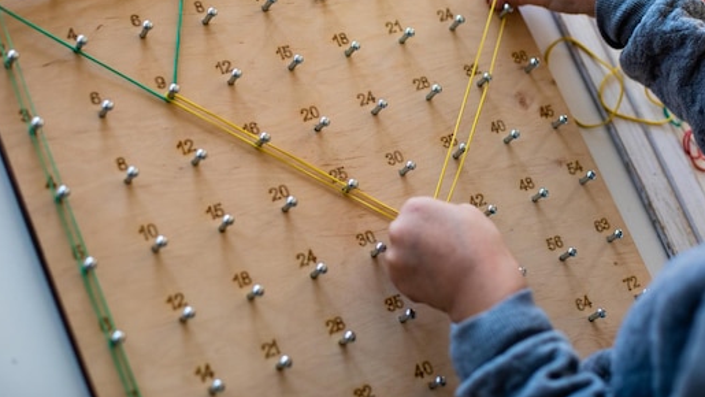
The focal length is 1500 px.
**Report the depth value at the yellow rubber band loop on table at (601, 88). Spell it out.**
Eighty-four centimetres.

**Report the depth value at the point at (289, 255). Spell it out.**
Seventy-two centimetres.

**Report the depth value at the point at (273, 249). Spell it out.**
Seventy-two centimetres.

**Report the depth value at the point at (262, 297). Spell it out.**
Seventy-one centimetres.

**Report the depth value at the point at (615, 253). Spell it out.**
Seventy-nine centimetres.

